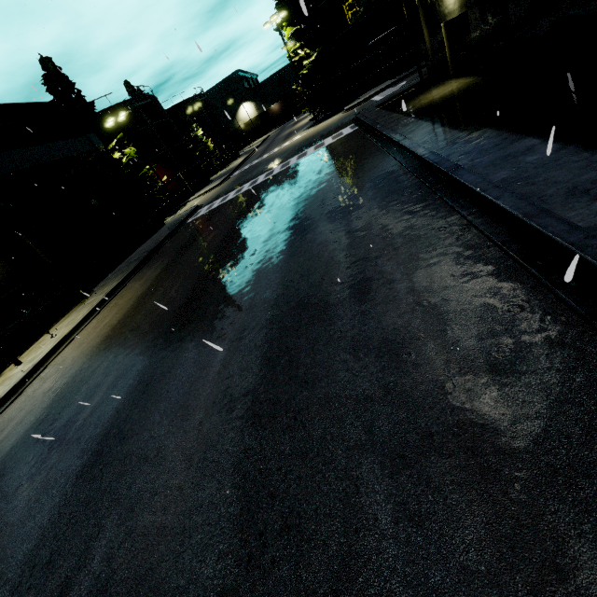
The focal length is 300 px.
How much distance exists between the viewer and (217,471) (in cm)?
394

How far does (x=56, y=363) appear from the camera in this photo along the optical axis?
11.2 m

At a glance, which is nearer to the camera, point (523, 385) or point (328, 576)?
point (328, 576)

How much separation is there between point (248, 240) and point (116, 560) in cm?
965

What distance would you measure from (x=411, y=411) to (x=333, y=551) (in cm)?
152

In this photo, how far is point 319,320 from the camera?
213 inches

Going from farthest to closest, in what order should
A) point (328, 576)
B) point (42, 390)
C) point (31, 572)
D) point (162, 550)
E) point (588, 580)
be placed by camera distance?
point (42, 390)
point (31, 572)
point (162, 550)
point (328, 576)
point (588, 580)

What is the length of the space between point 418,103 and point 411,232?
496 inches

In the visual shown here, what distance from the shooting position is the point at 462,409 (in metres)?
3.07

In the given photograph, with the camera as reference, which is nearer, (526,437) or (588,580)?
(588,580)

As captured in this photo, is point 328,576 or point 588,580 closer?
point 588,580

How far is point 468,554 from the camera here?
2256 mm

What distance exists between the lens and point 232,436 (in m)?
4.29

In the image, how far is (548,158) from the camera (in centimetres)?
541

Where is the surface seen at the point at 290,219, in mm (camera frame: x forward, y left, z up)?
(11031, 293, 2913)

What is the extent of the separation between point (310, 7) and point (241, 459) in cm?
4128

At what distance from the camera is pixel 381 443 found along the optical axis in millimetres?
3199

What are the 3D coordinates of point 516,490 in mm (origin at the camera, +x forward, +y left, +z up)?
(2406, -1756, -1545)

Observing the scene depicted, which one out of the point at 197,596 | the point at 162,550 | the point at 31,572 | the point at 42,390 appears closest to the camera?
the point at 197,596

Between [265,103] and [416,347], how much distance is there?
93225 mm

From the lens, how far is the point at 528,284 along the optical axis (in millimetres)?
3855

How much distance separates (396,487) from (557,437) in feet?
4.70

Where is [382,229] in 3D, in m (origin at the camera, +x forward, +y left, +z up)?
(6.97, -1.97, 1.62)
